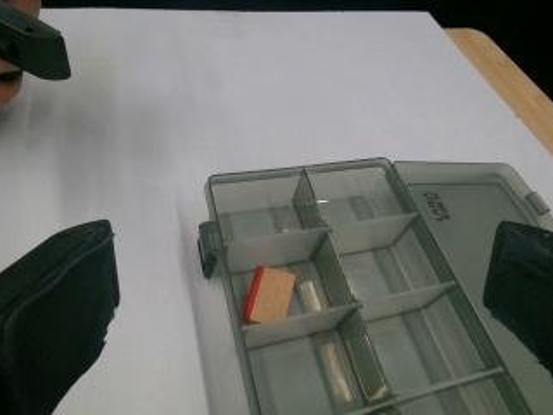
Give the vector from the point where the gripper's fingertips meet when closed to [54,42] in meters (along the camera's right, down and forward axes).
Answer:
(-0.096, -0.073, 0.036)

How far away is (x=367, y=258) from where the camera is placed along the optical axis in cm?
26.7

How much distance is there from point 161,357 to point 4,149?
196 millimetres

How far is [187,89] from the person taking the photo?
0.339m

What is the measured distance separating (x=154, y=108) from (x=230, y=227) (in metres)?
0.134

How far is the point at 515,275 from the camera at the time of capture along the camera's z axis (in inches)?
3.09

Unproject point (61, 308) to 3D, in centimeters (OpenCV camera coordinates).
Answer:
(-3.7, 1.8, 6.4)

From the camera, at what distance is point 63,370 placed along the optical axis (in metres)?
0.065

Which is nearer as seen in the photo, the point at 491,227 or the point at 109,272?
the point at 109,272

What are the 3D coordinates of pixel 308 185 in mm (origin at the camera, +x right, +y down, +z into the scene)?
(21, -14, 245)

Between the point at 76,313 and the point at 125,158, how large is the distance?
0.774 feet

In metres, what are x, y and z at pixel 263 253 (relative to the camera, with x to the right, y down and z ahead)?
(-0.008, 0.028, 0.230)

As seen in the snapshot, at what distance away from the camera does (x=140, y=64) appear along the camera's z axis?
13.67 inches

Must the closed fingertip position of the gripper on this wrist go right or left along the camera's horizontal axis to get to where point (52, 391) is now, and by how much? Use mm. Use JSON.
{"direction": "left", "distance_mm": 44}

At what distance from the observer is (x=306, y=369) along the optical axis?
0.218 metres

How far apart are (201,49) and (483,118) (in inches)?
11.63

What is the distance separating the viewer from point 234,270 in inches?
9.42

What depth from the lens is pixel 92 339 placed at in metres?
0.074

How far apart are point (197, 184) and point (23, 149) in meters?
0.132

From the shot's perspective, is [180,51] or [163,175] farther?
[180,51]

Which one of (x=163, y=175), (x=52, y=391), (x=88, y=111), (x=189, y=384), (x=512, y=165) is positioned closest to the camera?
(x=52, y=391)

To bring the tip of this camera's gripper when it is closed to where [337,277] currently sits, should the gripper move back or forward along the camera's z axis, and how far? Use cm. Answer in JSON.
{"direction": "forward", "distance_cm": 11.0}

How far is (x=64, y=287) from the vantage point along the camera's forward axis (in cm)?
6.5

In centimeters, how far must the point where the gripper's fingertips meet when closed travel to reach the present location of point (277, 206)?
16.7

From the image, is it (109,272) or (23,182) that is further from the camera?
(23,182)

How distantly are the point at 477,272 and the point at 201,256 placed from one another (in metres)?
0.192

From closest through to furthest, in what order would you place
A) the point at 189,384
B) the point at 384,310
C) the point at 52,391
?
the point at 52,391 < the point at 189,384 < the point at 384,310
